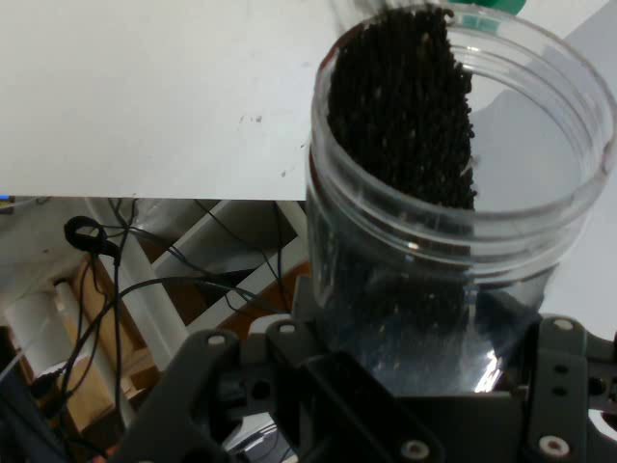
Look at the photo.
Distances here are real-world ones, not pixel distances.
Now find how far the spot at (276, 214) is from the spot at (52, 18).
Around 1.111m, point to point.
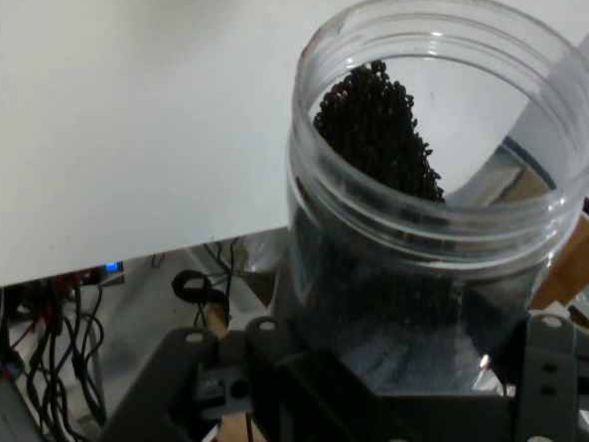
Now find how far the spot at (6, 414) is from the spot at (75, 334).
Around 0.154m, point to point.
